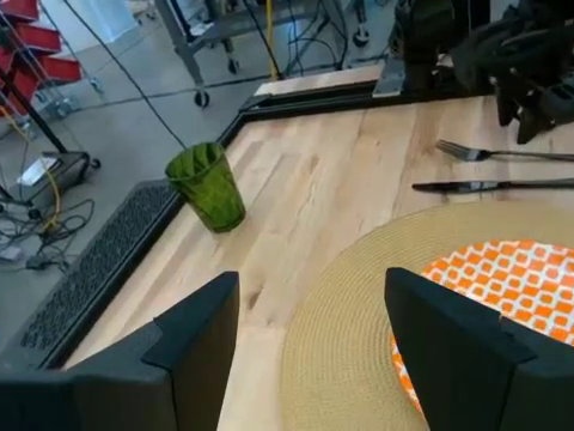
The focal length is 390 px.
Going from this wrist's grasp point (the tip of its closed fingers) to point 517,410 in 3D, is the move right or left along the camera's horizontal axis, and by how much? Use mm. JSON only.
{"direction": "right", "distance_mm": 26}

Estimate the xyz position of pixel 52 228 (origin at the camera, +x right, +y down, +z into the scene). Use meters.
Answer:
(-1.536, 0.082, 2.488)

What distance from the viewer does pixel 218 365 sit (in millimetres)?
81

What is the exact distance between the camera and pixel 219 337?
0.081 m

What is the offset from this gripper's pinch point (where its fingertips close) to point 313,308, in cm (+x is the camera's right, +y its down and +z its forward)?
(2.1, 8.2, 31.9)

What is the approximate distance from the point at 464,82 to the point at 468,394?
0.401 m

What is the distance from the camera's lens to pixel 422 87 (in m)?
0.667

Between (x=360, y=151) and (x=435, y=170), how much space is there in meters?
0.134

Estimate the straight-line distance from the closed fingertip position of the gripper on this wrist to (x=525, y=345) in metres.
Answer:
0.056

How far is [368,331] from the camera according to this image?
1.266 ft

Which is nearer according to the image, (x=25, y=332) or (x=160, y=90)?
(x=25, y=332)

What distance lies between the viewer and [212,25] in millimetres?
3285

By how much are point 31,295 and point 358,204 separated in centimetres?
213.4

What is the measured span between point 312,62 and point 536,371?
10.142 feet

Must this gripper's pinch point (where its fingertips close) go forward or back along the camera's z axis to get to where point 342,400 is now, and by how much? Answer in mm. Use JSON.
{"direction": "forward", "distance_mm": 234}

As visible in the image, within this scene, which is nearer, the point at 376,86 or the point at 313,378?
the point at 313,378

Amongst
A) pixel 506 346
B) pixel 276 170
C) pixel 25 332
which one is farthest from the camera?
pixel 25 332

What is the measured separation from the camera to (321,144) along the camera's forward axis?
0.687 m

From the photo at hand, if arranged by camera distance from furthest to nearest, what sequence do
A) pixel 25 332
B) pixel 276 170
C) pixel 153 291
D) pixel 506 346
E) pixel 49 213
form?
pixel 49 213 → pixel 25 332 → pixel 276 170 → pixel 153 291 → pixel 506 346

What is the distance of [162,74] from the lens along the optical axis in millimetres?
4056

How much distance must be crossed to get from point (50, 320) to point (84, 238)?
1.603 meters

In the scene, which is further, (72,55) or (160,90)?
(72,55)

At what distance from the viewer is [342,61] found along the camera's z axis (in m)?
2.547

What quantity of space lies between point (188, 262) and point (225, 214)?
0.288 feet

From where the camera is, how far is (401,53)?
2.070ft

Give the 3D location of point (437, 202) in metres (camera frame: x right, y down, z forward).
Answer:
(0.190, -0.016, 0.493)

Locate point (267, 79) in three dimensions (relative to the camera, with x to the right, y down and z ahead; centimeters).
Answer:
(-16.1, -109.0, 312.0)
